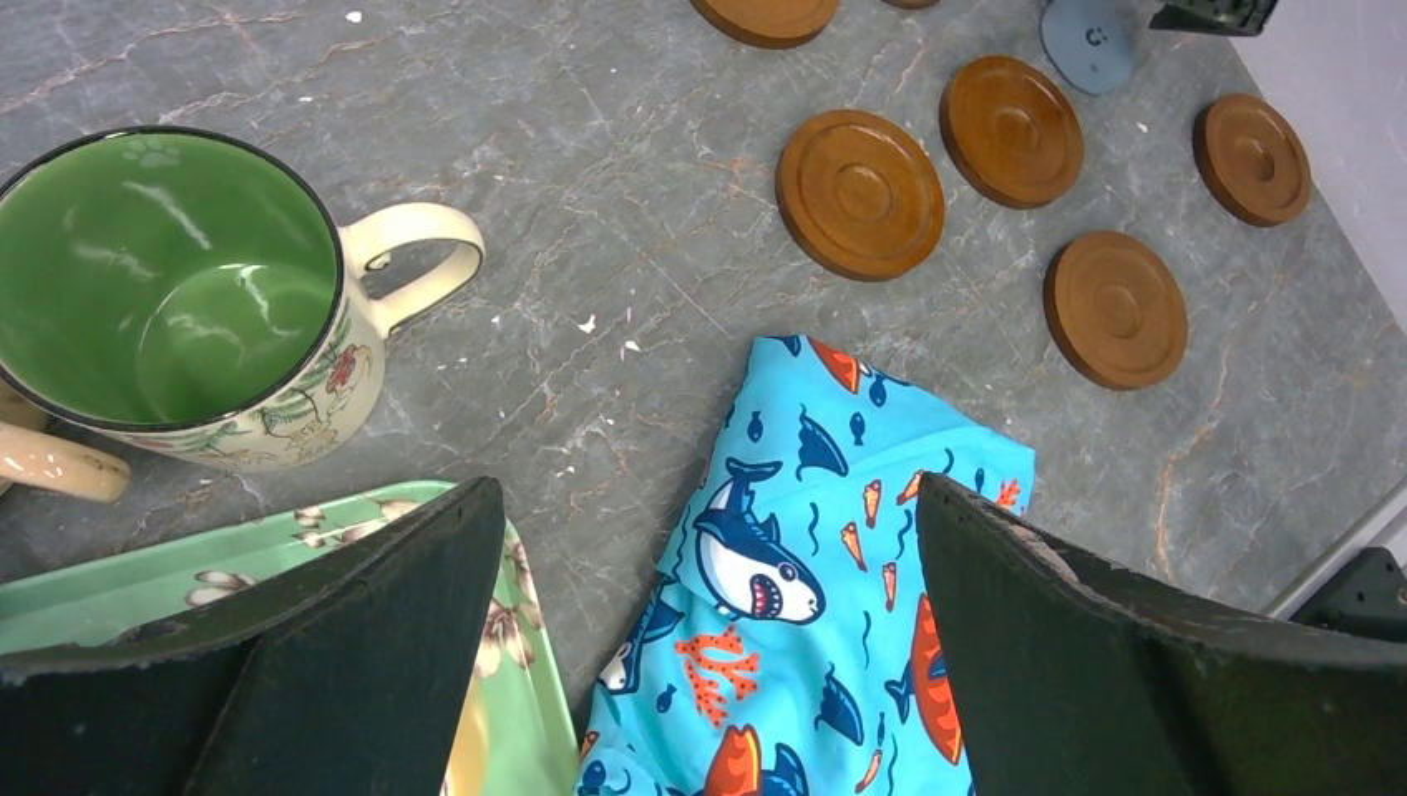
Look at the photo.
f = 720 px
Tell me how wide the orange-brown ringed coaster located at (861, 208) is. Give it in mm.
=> 107 millimetres
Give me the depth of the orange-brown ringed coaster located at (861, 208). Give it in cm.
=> 43.3 centimetres
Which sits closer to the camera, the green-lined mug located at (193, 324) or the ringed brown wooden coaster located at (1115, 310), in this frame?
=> the green-lined mug
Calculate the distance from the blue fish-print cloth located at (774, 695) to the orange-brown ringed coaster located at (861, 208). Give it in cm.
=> 28.0 centimetres
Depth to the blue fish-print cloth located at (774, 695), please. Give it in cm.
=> 32.9 centimetres
